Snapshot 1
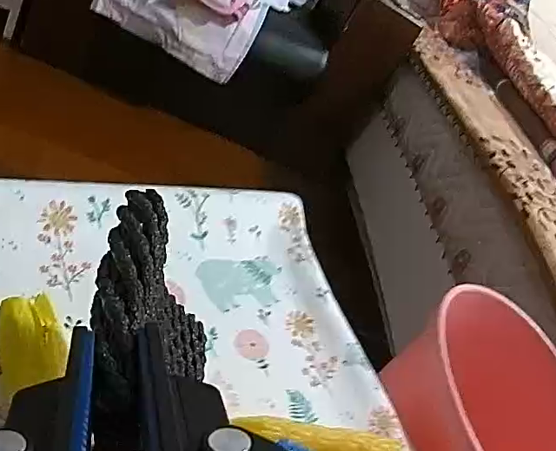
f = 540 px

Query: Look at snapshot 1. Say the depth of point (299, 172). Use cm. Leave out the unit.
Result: 149.1
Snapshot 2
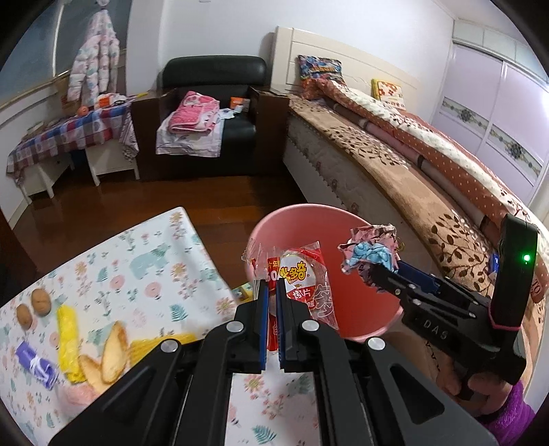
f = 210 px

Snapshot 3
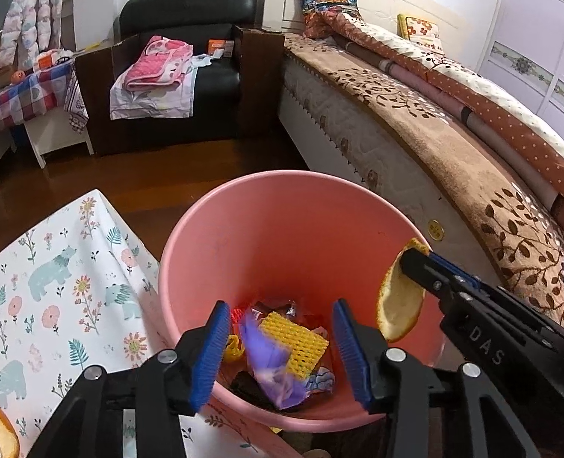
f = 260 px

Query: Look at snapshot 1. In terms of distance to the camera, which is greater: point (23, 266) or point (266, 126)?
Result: point (266, 126)
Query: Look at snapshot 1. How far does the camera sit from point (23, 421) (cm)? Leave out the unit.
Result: 7.9
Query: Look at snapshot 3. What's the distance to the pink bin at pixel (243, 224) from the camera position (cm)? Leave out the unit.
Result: 25.8
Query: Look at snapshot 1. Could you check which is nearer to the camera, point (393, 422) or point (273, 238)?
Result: point (393, 422)
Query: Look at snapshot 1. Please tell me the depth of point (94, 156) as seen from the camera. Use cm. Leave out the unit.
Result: 110.5
